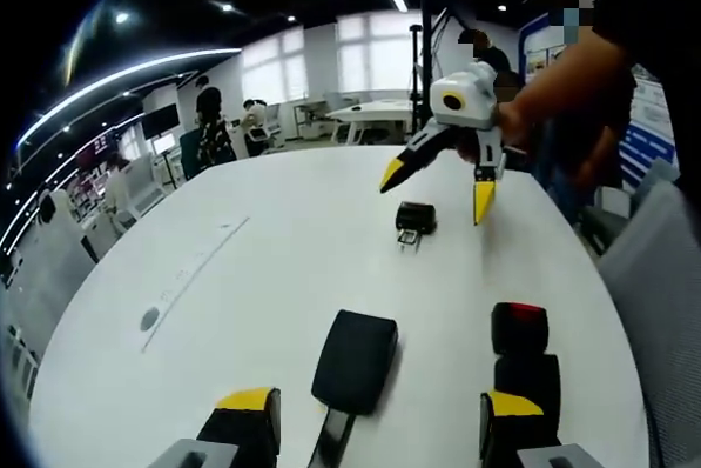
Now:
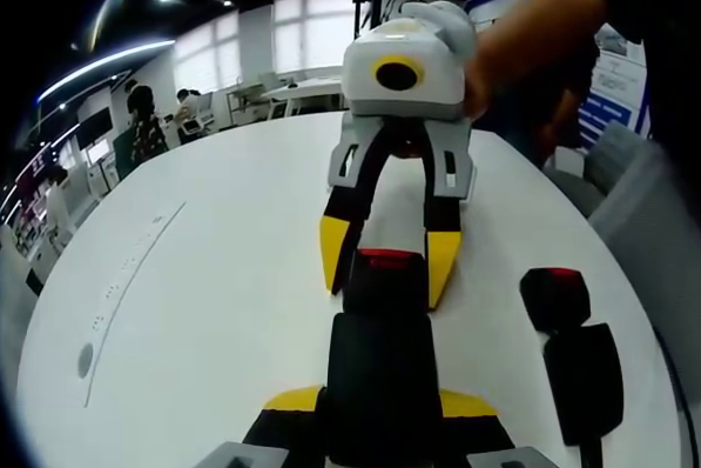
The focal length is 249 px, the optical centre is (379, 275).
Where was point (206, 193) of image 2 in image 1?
[269, 211]
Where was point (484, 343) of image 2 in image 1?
[447, 353]
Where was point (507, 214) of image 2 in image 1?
[509, 255]
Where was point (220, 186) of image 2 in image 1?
[281, 206]
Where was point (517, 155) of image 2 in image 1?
[544, 198]
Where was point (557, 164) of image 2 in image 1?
[603, 204]
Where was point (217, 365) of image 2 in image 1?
[261, 335]
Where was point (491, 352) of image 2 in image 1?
[451, 360]
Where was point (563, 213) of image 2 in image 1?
[569, 256]
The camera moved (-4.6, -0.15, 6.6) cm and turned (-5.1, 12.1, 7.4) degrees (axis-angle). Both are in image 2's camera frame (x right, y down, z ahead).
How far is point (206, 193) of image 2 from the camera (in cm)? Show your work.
Match in image 1: (269, 211)
Lens distortion: too large to triangulate
Depth ≈ 27.7 cm
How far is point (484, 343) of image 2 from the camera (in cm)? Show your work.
Match in image 1: (447, 353)
Lens distortion: too large to triangulate
Depth ≈ 14.5 cm
